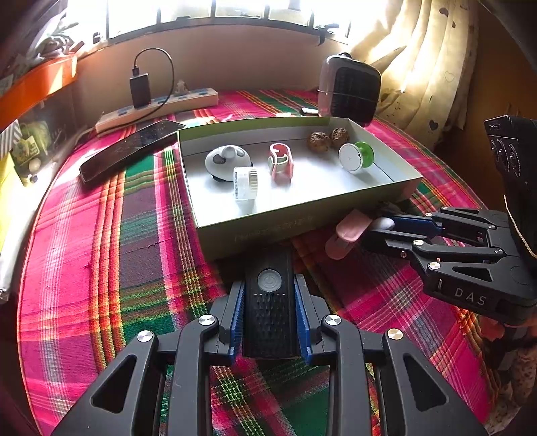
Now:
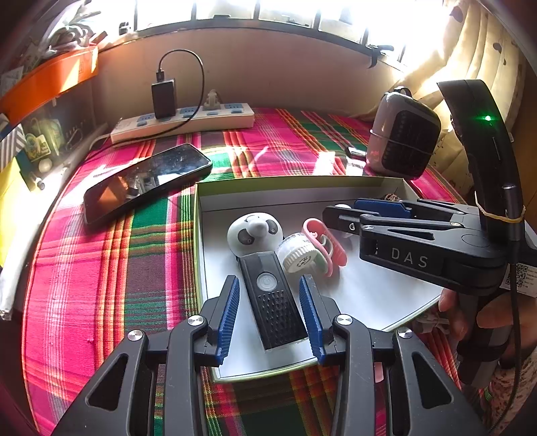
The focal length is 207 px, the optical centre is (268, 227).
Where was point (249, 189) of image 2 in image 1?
[219, 133]
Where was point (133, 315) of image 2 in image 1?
[128, 232]
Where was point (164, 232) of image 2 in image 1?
[152, 174]
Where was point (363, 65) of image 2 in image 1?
[312, 44]
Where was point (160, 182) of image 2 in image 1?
[146, 144]
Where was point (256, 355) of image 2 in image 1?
hidden
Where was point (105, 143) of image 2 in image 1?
[89, 135]
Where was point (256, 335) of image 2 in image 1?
hidden
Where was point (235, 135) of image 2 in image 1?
[204, 111]
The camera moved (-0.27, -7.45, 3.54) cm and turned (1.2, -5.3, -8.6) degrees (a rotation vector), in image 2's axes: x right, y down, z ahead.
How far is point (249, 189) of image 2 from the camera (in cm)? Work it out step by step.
Same point in image 1: (219, 133)
Lens distortion: too large to triangulate
Depth: about 18.1 cm
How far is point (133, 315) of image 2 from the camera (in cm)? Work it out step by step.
Same point in image 1: (128, 232)
Lens distortion: too large to triangulate
Depth: about 11.9 cm
